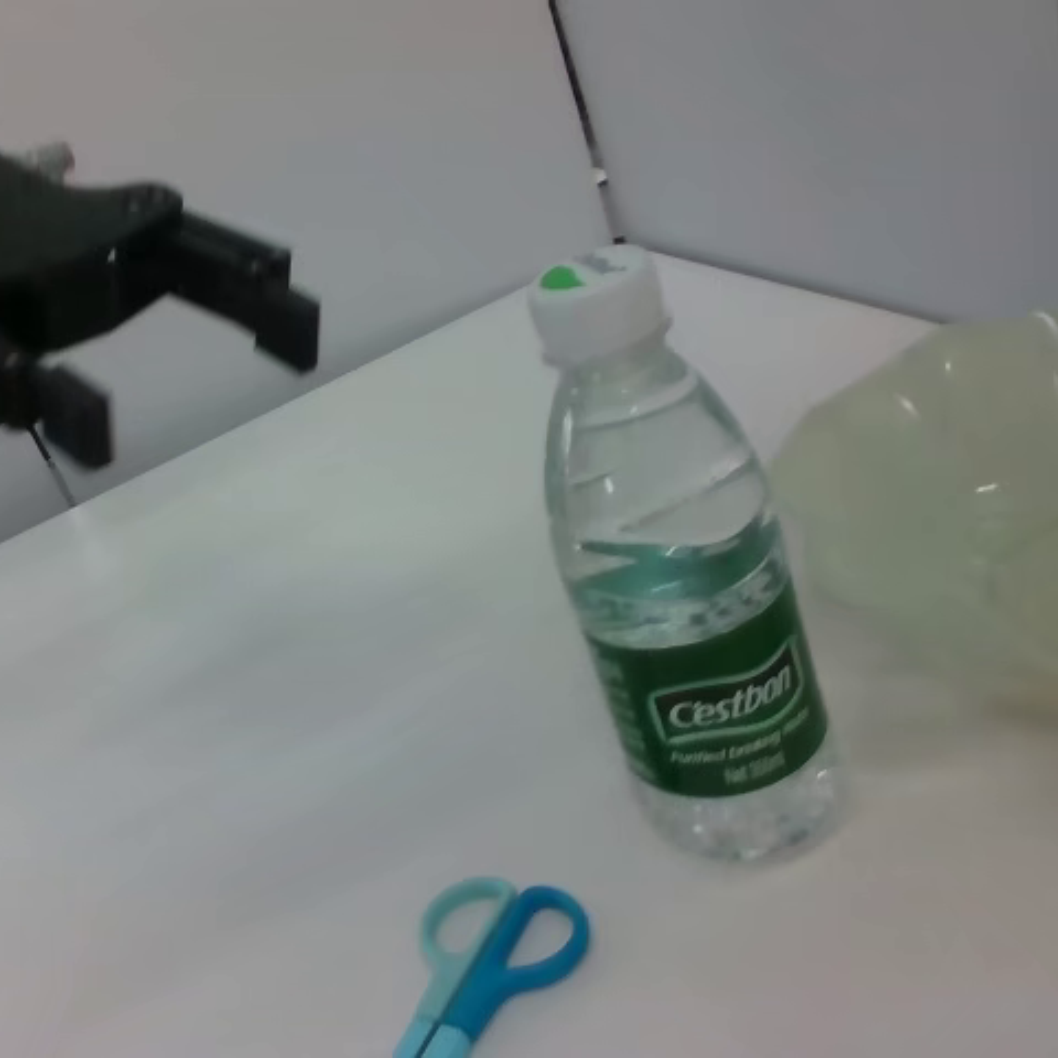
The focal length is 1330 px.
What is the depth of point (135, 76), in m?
0.771
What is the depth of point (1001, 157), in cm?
55.1
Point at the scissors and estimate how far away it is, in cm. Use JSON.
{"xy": [492, 970], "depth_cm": 38.0}
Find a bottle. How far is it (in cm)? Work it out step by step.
Pixel: (691, 642)
Opposite edges: (564, 589), (779, 524)
Apparent span = √((779 - 564)² + (589 - 524)²) = 225 px
Physical span ≈ 5.9 cm
Distance from the camera = focal length × physical span / apparent span = 1330 × 5.9 / 225 = 34.9 cm
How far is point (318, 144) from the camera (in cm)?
81.6
